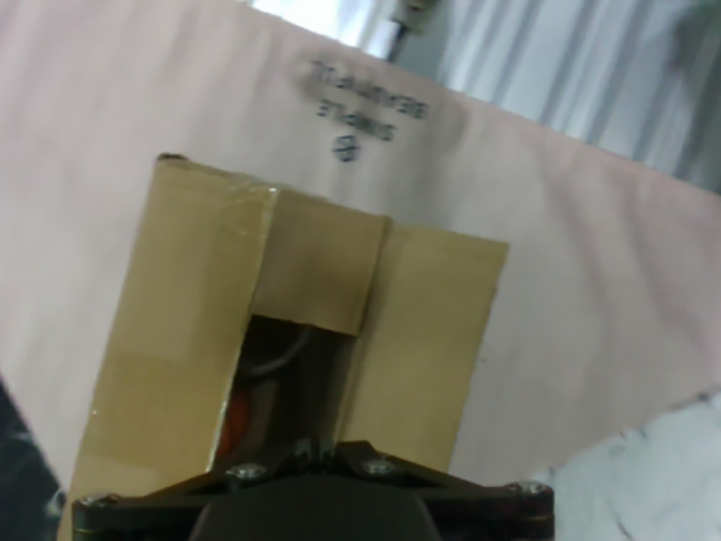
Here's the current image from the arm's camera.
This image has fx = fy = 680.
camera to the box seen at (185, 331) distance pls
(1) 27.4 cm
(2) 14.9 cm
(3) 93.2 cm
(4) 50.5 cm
(1) 27.4 cm
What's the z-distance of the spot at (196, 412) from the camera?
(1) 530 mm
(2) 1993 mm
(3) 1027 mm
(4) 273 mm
(4) 273 mm
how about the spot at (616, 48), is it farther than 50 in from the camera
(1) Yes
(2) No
(2) No
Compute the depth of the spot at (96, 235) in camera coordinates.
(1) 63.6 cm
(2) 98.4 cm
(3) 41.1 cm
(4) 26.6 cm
(3) 41.1 cm
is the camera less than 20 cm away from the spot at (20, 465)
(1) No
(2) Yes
(1) No
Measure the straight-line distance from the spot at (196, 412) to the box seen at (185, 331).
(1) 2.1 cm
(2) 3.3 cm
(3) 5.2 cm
(2) 3.3 cm
